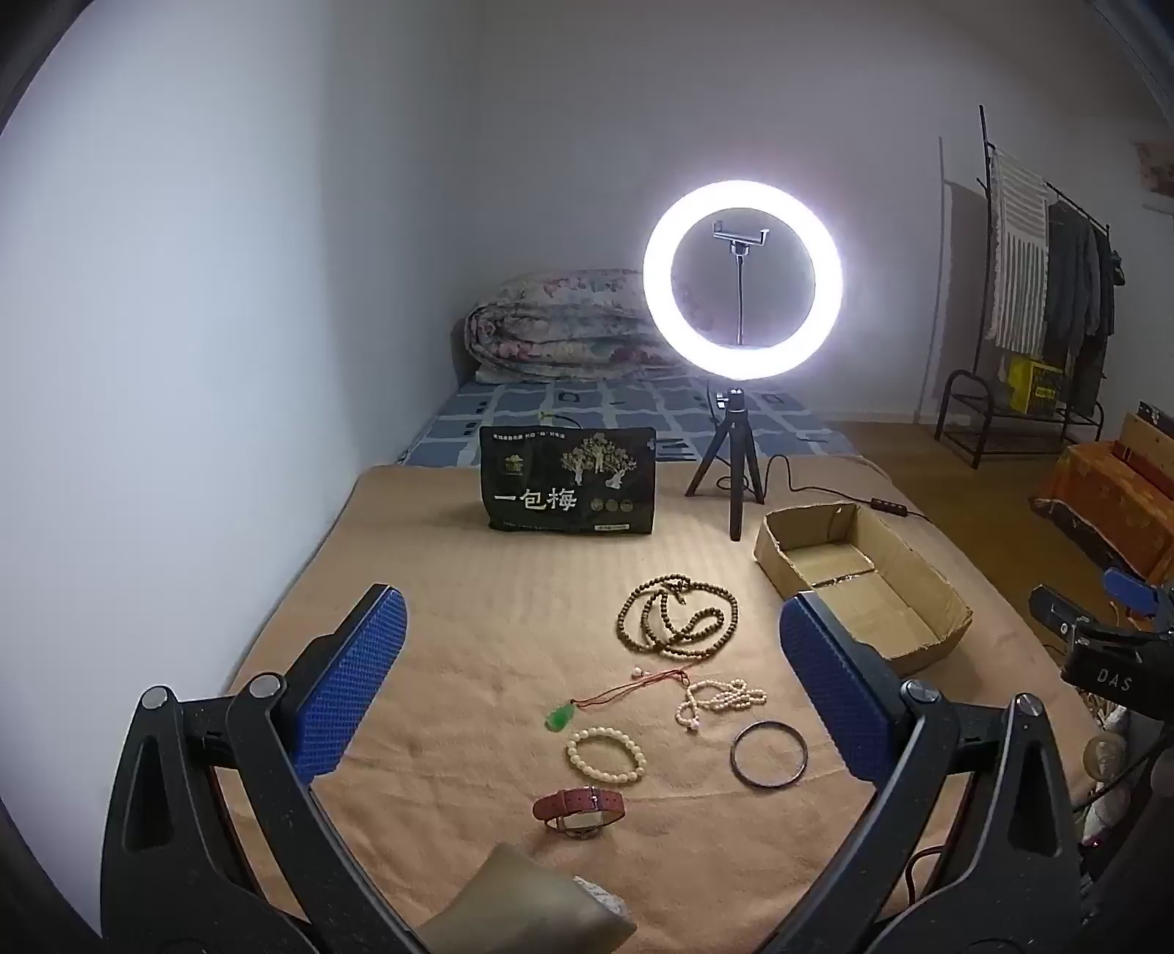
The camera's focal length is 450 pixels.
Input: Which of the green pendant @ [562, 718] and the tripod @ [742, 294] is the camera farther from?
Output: The tripod.
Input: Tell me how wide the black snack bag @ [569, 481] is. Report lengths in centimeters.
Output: 14.2 centimeters.
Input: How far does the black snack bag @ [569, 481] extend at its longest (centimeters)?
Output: 23.3 centimeters.
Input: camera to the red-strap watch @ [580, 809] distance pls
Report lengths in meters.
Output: 0.231 meters.
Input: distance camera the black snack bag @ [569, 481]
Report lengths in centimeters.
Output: 59.5 centimeters.
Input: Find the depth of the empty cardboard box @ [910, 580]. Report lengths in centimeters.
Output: 43.0 centimeters.
